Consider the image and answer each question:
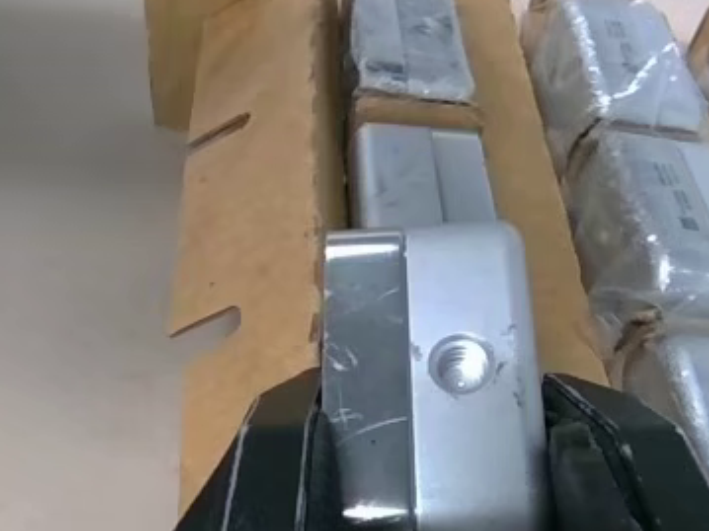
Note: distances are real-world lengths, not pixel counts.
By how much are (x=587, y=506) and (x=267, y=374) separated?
2.28 inches

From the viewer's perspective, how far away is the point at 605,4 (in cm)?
18.6

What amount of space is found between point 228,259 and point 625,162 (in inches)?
3.07

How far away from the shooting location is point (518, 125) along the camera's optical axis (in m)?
0.163

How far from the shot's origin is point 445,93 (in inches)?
6.32

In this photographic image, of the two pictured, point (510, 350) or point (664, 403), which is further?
point (664, 403)

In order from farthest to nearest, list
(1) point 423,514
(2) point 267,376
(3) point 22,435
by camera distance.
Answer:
(3) point 22,435, (2) point 267,376, (1) point 423,514

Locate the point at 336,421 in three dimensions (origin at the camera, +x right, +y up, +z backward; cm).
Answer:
(-0.2, -1.6, -8.0)

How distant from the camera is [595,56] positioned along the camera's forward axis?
17.4cm

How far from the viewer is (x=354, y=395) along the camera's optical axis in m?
0.081

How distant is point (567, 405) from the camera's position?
0.080 meters

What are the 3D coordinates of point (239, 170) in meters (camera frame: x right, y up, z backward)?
(-0.021, 0.017, -0.149)

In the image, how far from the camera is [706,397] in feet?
0.390

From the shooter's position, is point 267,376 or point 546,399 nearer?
point 546,399

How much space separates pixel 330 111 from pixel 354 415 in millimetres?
90

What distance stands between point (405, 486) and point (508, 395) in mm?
14

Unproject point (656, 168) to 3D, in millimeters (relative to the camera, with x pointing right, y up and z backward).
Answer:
(58, 18, -152)

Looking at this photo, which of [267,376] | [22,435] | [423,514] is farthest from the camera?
[22,435]

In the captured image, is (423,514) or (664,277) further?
(664,277)

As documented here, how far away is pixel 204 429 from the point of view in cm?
11.4

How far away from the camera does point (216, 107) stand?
168mm

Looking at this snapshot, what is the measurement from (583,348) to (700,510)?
0.213ft

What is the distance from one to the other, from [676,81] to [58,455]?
146 millimetres
